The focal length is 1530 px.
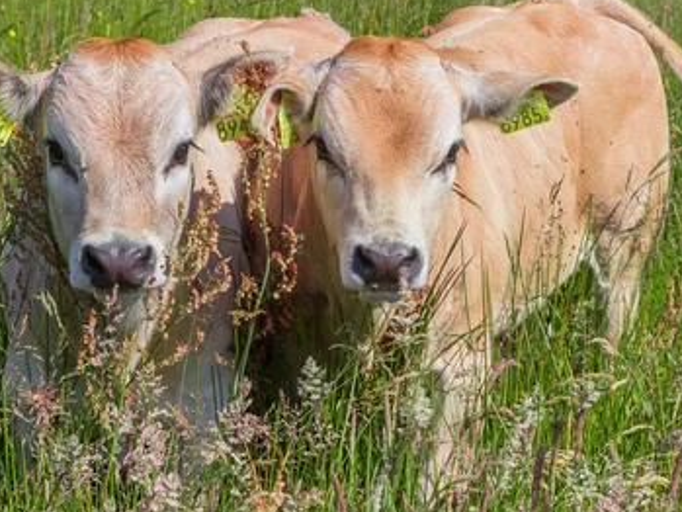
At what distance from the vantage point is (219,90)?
4.24 m

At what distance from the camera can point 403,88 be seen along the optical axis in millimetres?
4073

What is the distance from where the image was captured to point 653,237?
512 centimetres

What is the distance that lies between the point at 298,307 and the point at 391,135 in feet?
1.98

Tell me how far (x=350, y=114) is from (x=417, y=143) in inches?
7.6

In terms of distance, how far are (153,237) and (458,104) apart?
3.24 feet

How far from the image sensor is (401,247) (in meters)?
3.69

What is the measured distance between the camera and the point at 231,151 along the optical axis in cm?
478

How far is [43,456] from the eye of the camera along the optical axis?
9.74ft

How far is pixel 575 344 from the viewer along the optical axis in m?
4.34

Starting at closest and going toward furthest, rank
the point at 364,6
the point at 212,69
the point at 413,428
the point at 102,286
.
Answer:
the point at 413,428
the point at 102,286
the point at 212,69
the point at 364,6

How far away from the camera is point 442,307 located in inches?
169

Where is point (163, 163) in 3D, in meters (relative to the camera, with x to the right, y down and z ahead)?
(-0.45, -0.23, 3.89)

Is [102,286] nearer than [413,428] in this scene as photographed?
No

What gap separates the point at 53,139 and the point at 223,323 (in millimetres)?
718

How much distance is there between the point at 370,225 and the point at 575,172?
181cm

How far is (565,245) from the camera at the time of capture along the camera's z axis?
5.26 metres

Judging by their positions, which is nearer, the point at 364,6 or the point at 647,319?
the point at 647,319

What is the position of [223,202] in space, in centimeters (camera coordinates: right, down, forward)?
(-34, -15, 444)

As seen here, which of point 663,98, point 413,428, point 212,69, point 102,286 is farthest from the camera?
point 663,98

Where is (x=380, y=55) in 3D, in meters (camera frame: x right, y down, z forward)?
(0.11, -0.54, 4.15)

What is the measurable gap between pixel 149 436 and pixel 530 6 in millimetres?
3266
